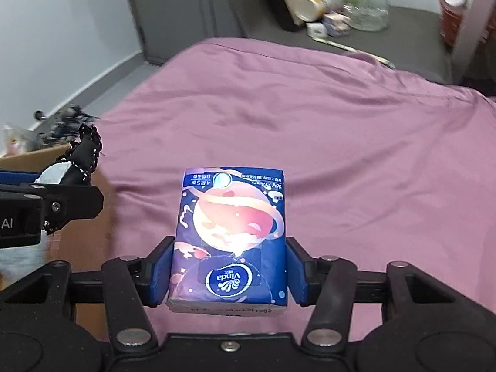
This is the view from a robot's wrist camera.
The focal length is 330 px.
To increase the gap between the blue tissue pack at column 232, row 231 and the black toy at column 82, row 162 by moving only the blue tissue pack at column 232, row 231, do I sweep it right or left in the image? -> right
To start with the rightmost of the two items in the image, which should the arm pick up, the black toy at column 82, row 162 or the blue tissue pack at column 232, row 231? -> the blue tissue pack
